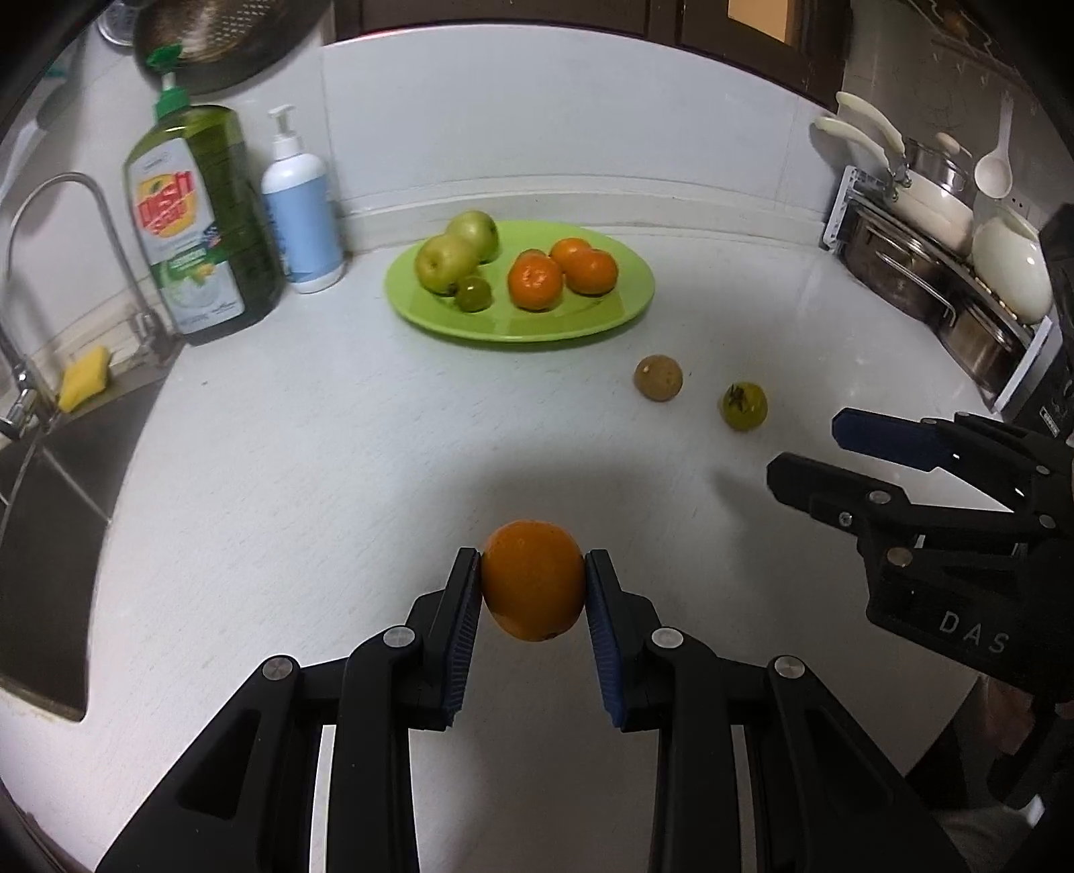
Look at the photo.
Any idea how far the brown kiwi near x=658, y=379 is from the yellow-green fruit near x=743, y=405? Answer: approx. 0.054 m
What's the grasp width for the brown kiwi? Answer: approx. 0.031 m
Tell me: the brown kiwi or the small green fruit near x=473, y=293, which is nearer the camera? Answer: the brown kiwi
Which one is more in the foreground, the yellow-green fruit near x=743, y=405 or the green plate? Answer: the yellow-green fruit
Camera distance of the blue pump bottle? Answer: approx. 0.269 m
